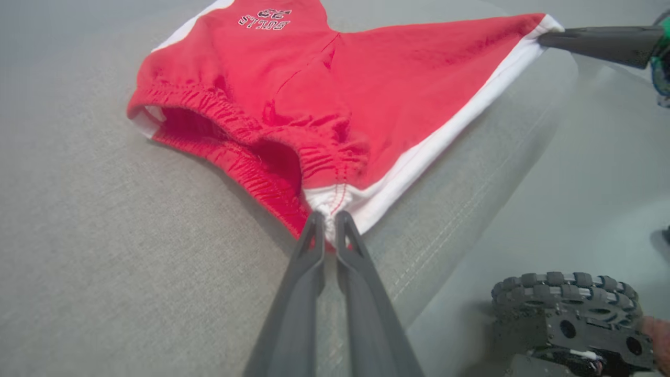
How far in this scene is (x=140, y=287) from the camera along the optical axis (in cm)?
14.7

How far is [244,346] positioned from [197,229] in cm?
7.8

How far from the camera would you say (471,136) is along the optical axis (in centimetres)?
25.2

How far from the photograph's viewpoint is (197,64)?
0.207 m

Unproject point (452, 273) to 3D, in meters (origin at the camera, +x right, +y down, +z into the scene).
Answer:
(0.092, 0.058, 0.201)

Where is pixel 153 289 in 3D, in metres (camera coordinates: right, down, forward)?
(-0.106, 0.053, 0.147)

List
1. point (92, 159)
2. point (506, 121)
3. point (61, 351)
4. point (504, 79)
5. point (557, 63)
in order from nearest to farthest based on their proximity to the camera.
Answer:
point (61, 351) → point (92, 159) → point (504, 79) → point (506, 121) → point (557, 63)

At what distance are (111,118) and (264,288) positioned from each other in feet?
0.635

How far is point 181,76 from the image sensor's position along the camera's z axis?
195 mm

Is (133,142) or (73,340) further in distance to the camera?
(133,142)

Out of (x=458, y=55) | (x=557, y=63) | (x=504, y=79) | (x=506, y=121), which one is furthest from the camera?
(x=557, y=63)

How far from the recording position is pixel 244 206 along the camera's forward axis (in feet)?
0.593

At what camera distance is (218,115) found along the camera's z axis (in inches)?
6.88

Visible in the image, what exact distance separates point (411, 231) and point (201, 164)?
0.166 meters

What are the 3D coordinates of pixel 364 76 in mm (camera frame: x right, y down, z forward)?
(29, -119, 251)

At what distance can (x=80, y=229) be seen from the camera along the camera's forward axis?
0.511 feet

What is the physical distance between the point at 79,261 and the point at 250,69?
197 mm

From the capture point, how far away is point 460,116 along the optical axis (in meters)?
0.183

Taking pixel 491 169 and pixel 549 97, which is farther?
pixel 549 97

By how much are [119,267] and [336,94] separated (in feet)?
0.665

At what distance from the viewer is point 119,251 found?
15.3 centimetres

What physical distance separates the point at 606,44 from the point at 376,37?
0.194 m
